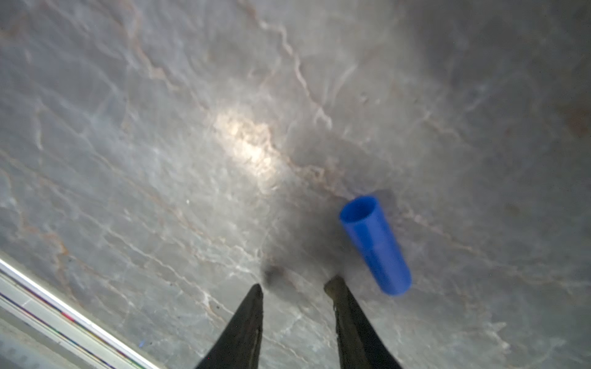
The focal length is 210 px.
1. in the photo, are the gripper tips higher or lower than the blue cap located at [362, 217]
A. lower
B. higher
A
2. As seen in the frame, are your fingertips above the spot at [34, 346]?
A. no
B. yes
B
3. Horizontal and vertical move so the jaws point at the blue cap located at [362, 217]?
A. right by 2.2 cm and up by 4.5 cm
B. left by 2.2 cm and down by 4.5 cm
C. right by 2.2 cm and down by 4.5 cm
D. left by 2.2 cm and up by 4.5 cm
A
